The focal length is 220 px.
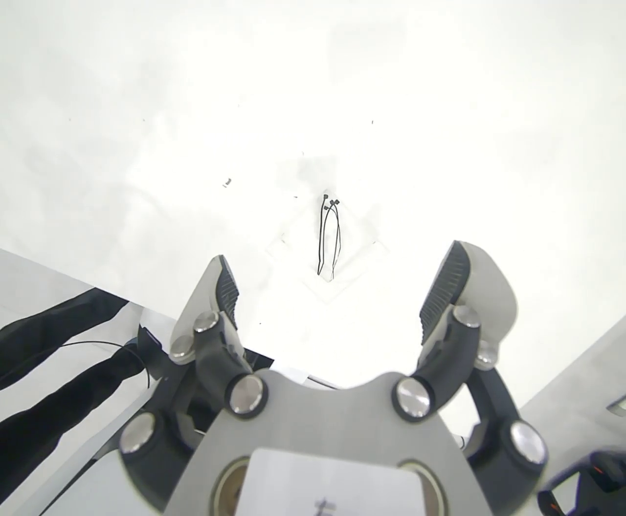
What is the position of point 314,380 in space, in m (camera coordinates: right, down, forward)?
(-0.026, 0.209, 0.326)

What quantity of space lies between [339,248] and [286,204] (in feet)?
0.265

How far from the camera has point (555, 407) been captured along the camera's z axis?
118.1 centimetres

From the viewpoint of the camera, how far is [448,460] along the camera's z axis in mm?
49

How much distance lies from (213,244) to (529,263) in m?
0.382

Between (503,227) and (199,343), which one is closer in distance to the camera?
(199,343)

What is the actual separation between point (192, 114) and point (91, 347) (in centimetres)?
173.6

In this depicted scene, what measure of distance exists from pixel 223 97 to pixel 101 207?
193 mm

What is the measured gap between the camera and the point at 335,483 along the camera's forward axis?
4.3 cm

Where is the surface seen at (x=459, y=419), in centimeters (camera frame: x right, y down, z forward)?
(20.2, 28.1, 34.3)

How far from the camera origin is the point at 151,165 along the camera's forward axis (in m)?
0.237

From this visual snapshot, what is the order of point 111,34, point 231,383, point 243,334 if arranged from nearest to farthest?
point 231,383 < point 111,34 < point 243,334

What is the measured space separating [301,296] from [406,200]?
0.573 ft

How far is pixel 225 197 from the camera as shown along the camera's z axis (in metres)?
0.247

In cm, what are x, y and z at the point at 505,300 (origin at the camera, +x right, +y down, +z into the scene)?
(6.5, 2.2, 8.1)

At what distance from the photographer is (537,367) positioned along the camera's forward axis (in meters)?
0.308

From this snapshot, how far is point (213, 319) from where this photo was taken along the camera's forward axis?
8.4 cm

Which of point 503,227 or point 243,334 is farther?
point 243,334

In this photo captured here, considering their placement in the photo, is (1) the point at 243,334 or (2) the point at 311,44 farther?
(1) the point at 243,334

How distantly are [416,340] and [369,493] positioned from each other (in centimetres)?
29.5

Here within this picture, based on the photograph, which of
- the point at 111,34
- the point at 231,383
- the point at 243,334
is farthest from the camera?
the point at 243,334

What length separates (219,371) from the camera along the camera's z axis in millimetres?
66

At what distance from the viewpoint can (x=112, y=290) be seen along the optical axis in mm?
284
